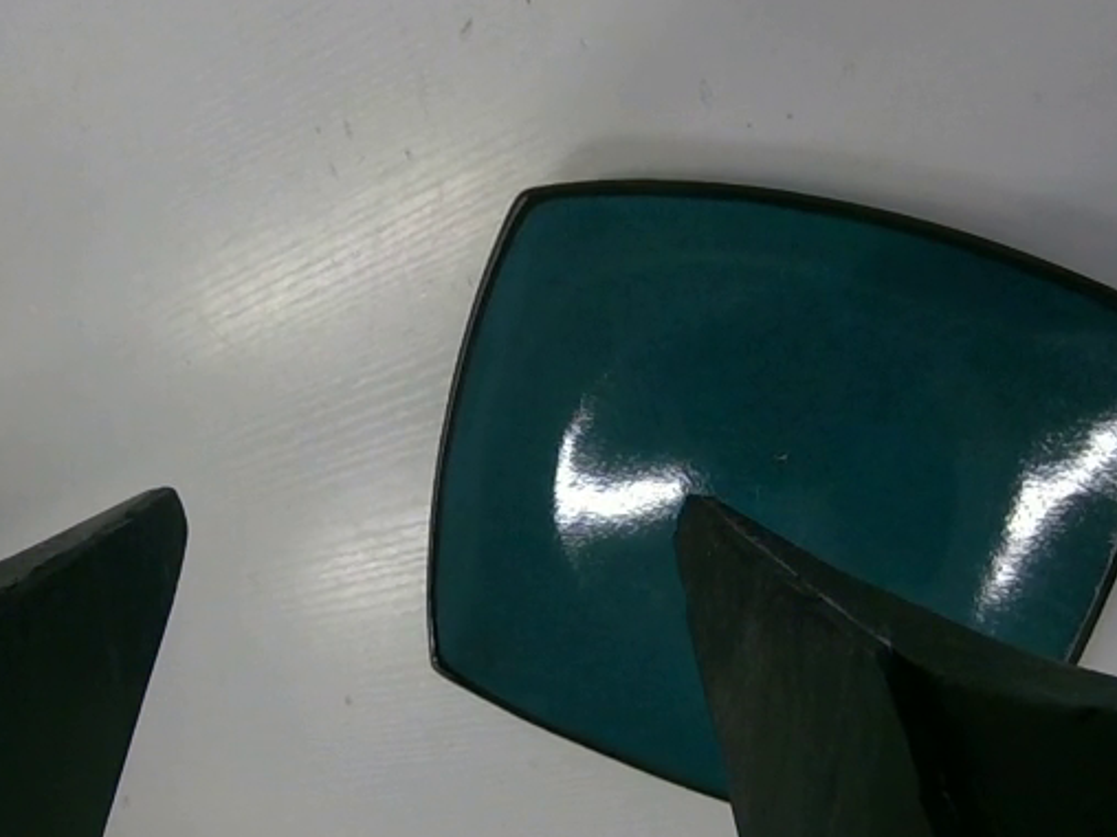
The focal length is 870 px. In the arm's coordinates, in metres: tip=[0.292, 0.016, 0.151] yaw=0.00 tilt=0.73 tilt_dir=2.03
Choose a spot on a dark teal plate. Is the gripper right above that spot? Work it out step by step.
Dark teal plate: pixel (902, 392)
Going straight down, the gripper lands at: (591, 380)
Offset right in the picture ≈ 0.084 m
Offset up in the picture ≈ 0.003 m
Picture right, in the arm's axes = (cos(yaw), sin(yaw)) = (cos(0.00), sin(0.00)) = (1.000, 0.000)
Picture up, in the arm's axes = (-sin(yaw), cos(yaw)) = (0.000, 1.000)
Move = offset right · picture right + offset up · picture up = 0.084 · (1.000, 0.000) + 0.003 · (0.000, 1.000) = (0.084, 0.003) m
New position = tip + move = (0.292, 0.016) + (0.084, 0.003) = (0.376, 0.019) m
Length of the move = √(0.084² + 0.003²) = 0.084 m
Lined up (within 0.02 m)? 0.084 ≥ 0.02, so no
